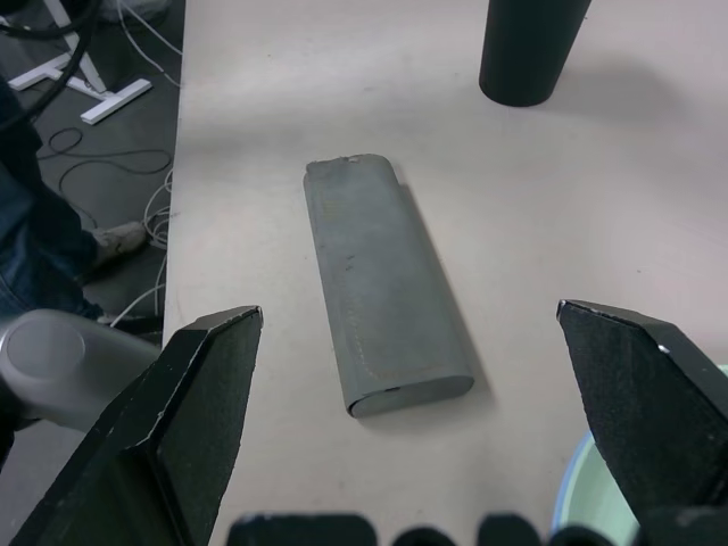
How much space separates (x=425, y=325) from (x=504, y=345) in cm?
4.4

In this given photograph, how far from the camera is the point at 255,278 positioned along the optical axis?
9.94 inches

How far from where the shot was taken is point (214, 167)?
1.010ft

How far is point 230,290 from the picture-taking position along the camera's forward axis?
0.248m

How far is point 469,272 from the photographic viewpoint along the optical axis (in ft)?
0.804

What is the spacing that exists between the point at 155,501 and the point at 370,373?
0.141m

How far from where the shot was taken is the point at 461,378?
0.198 metres

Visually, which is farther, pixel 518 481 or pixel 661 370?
pixel 518 481

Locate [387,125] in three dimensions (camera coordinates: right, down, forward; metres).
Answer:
(0.020, -0.106, 0.321)

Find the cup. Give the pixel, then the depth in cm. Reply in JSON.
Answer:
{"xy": [526, 44], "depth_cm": 30.6}

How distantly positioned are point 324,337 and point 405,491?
0.267ft

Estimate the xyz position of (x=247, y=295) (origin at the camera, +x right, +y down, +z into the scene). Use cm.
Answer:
(-6.1, 1.2, 24.6)

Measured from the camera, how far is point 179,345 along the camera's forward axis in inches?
2.97

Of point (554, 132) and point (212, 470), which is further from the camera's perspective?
point (554, 132)

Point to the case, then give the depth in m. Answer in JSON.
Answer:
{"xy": [382, 290], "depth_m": 0.223}

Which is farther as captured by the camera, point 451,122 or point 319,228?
point 451,122

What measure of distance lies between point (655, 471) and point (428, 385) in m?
0.129

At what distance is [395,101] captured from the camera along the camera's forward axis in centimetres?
33.8

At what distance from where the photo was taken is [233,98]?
13.93 inches
